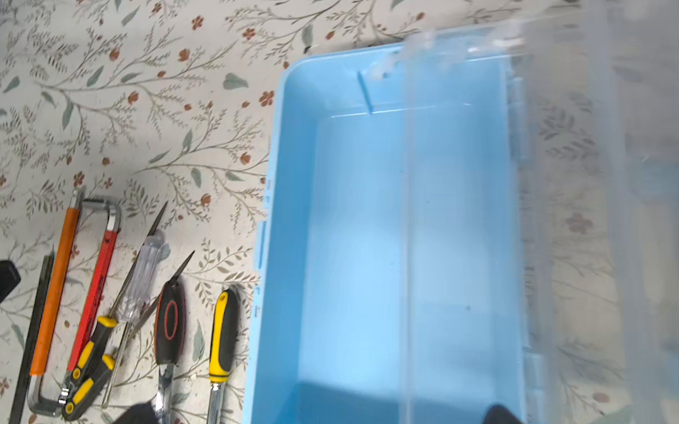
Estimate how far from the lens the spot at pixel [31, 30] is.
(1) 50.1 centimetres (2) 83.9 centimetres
(1) 50.1 centimetres
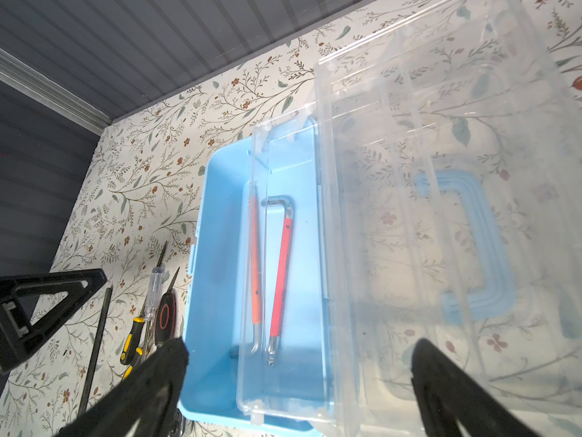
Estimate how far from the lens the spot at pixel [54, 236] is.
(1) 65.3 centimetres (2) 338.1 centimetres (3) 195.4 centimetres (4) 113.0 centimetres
(1) 65.3 centimetres
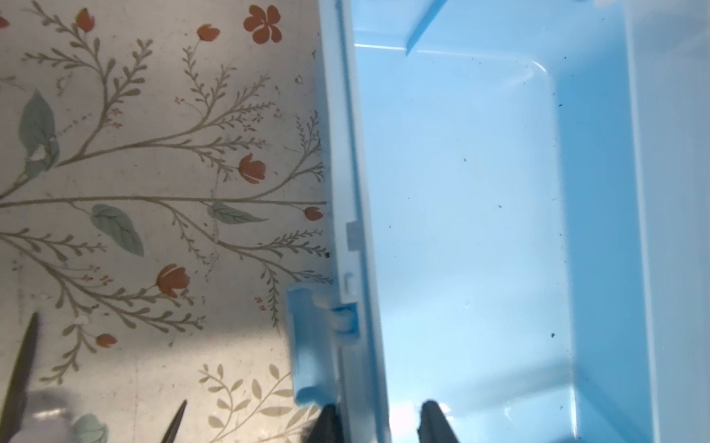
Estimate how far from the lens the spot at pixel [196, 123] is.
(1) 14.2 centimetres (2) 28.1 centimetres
(1) 14.2 centimetres
